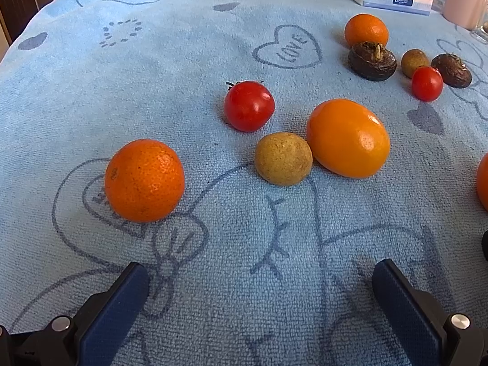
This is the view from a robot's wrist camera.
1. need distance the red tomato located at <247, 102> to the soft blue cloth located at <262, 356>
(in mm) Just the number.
122
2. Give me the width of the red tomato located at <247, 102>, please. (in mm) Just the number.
28
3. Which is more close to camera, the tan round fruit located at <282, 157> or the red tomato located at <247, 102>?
tan round fruit
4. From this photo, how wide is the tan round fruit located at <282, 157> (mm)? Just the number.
26
